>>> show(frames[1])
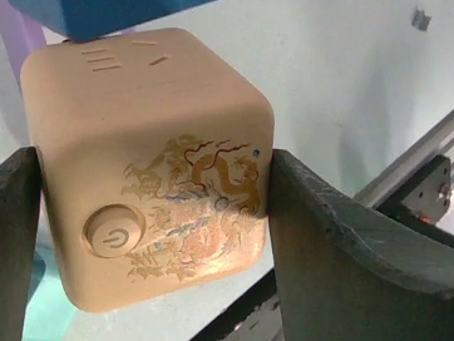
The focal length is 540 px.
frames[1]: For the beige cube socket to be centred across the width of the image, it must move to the right.
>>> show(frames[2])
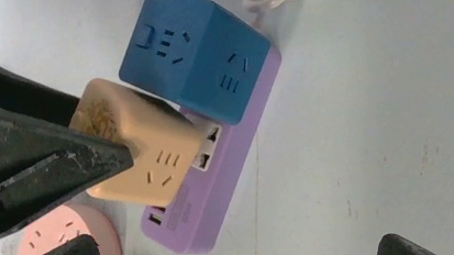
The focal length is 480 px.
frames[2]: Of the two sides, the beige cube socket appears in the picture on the left.
